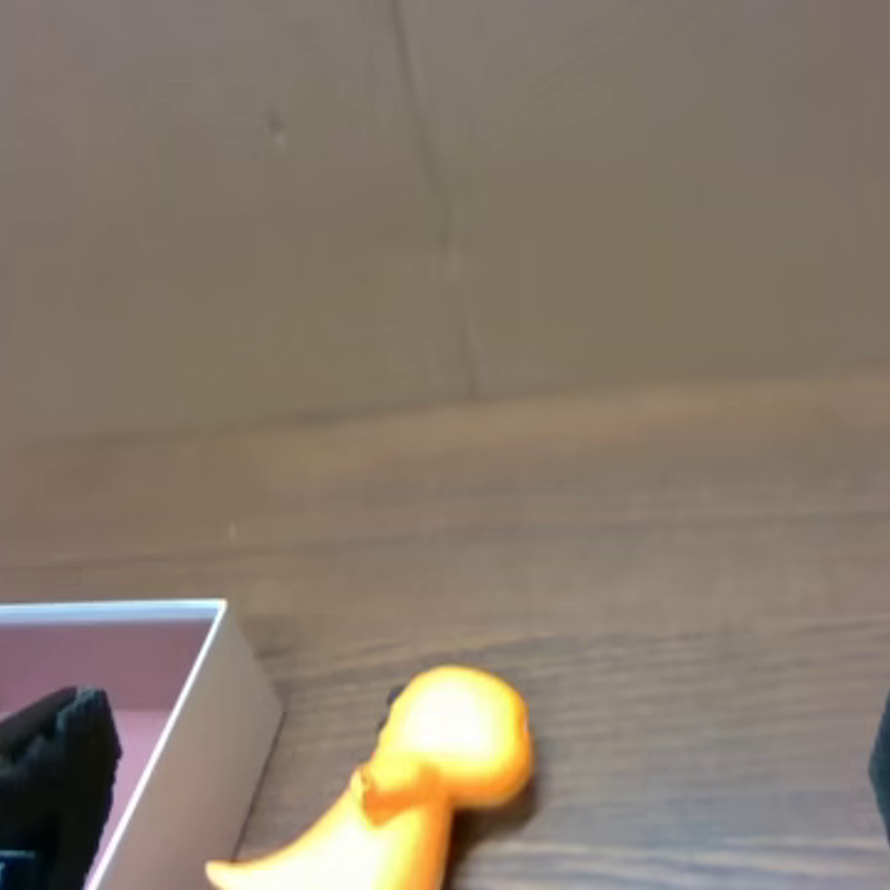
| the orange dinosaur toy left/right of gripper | left |
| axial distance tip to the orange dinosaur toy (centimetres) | 19.0 |
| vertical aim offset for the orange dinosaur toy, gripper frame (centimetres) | 20.5 down |
